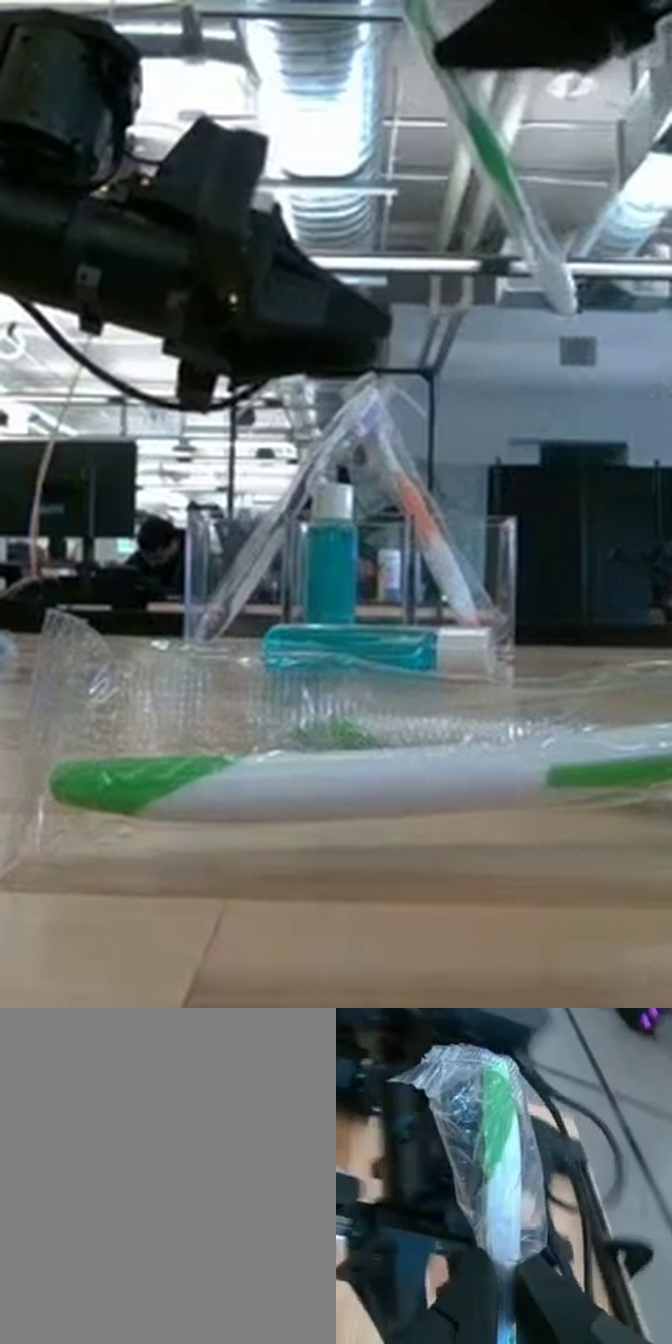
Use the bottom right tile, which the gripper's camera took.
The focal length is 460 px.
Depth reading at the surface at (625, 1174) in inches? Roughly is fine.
107 inches

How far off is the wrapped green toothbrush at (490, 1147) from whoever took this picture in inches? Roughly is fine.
4 inches

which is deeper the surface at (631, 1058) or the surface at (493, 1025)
the surface at (631, 1058)

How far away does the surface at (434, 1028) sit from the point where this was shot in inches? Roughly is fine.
9 inches

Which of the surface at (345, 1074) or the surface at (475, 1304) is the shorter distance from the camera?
the surface at (475, 1304)

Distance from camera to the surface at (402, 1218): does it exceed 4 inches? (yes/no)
yes

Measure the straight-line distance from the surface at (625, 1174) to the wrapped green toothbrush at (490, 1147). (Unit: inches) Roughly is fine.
107 inches

